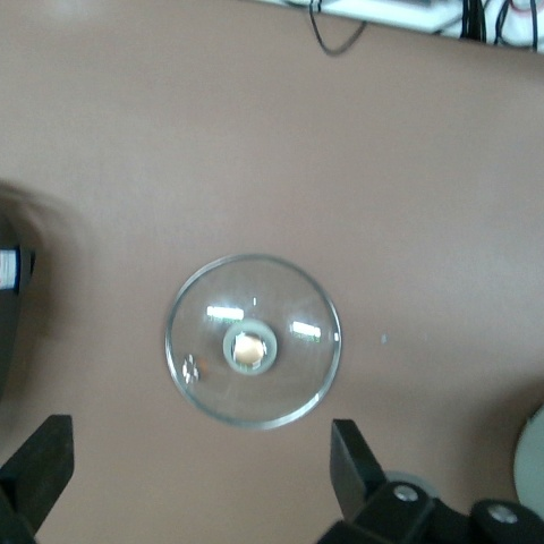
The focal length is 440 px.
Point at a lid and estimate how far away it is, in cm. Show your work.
Pixel: (253, 331)
Endpoints: (172, 313), (337, 368)
Span in the image = √((337 - 172)² + (368 - 313)²) = 174 px
Physical span ≈ 24.2 cm
Distance = focal length · physical span / span in the image = 440 · 24.2 / 174 = 61.2 cm
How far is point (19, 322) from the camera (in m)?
0.64
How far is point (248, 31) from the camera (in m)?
0.60
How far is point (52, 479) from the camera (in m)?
0.13
